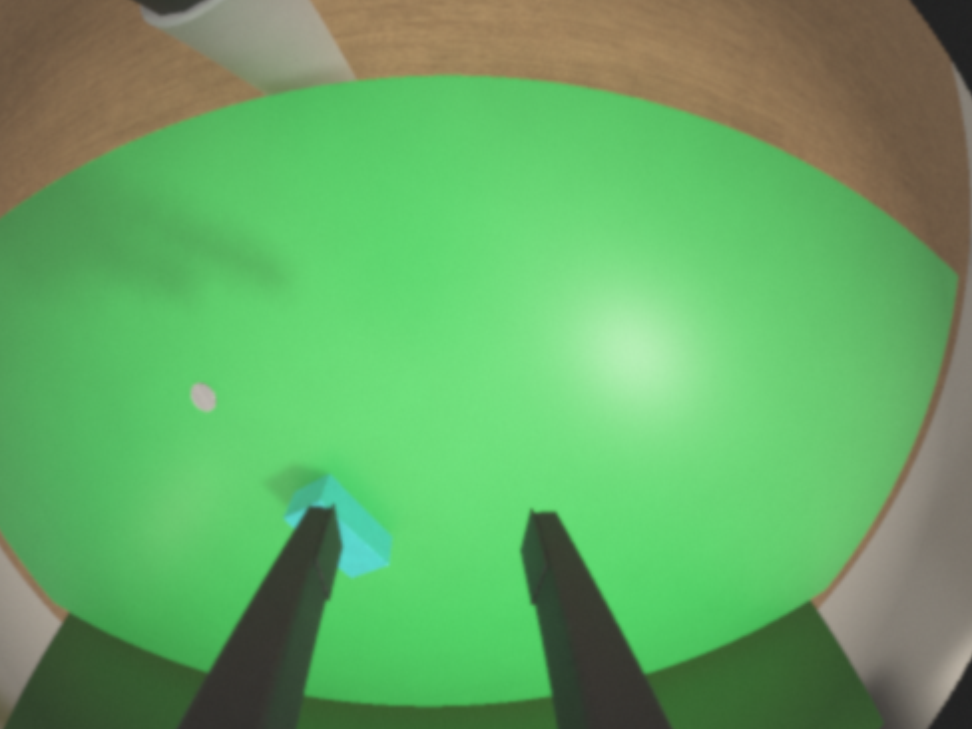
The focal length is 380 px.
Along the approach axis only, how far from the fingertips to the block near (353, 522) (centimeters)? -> 10.3 centimeters or so.
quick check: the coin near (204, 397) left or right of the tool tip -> I'm going with left.
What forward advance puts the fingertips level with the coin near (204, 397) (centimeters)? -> About 12.2 centimeters along the axis.
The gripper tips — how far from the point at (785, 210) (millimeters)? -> About 301 millimeters.
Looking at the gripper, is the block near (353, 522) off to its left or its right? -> For the block near (353, 522), it's left.
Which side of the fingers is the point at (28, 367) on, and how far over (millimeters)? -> Something like 385 millimeters to the left.
